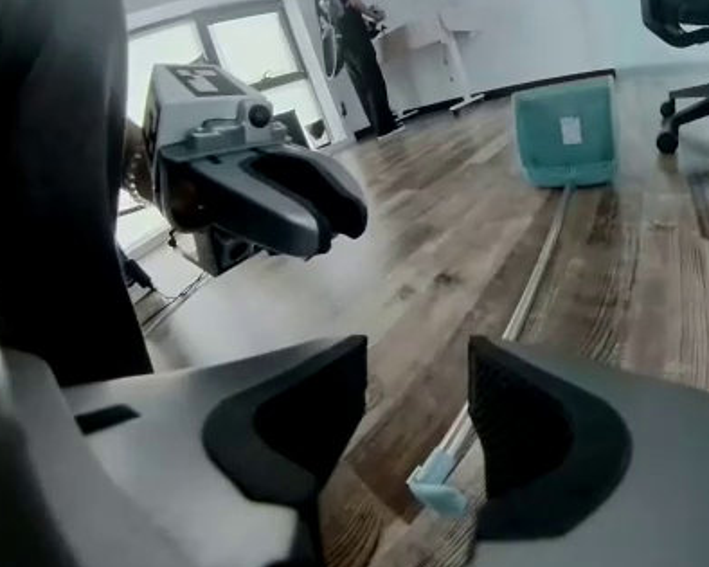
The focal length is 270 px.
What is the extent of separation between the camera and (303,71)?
2380 millimetres

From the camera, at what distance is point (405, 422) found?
12.17 inches

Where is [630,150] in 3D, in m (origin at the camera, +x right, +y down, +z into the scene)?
(0.746, -0.321, 0.439)

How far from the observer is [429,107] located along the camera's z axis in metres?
2.58

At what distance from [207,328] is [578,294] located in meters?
0.78

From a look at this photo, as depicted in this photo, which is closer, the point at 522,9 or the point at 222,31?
the point at 522,9

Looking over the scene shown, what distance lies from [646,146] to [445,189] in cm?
62.5

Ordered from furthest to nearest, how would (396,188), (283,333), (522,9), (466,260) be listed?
(522,9), (396,188), (283,333), (466,260)

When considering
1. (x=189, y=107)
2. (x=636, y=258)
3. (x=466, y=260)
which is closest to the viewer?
(x=189, y=107)

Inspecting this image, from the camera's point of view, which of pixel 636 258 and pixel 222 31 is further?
pixel 222 31

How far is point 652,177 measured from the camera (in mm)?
337

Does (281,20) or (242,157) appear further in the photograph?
(281,20)

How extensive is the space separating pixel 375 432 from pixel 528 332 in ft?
0.72

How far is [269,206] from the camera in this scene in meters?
0.13

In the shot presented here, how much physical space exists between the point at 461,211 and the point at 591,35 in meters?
2.15

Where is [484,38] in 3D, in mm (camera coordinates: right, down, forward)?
(1086, -2142, 1579)

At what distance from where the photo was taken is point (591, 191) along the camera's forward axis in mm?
416

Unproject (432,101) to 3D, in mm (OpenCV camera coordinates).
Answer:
(822, -2020, 2498)

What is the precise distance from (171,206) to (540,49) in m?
2.65

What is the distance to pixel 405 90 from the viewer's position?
265.3 centimetres

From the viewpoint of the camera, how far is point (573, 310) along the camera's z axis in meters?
0.28

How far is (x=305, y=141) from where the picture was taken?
1902mm

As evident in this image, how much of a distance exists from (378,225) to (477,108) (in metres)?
1.90
